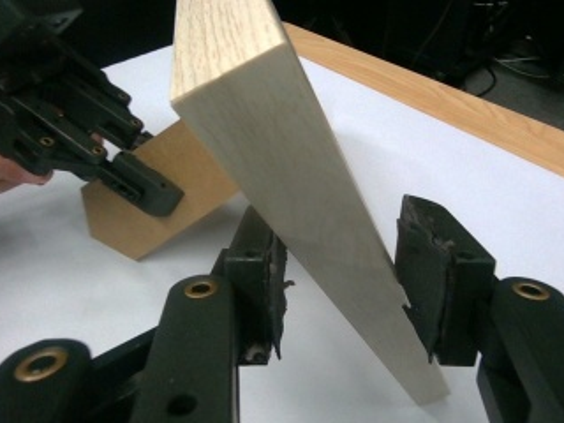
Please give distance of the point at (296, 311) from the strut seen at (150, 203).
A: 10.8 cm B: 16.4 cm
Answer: A
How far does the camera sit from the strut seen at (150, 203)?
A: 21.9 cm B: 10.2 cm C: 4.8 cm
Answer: A
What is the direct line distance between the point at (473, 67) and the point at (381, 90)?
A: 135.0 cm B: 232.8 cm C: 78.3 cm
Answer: A
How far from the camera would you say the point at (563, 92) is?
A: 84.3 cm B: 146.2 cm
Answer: B
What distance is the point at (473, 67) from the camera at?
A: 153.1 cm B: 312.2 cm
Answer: A
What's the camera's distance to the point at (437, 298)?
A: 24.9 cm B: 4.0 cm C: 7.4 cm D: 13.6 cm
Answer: C
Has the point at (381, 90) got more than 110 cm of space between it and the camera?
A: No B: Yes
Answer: A
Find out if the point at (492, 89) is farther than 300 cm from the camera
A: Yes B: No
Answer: B
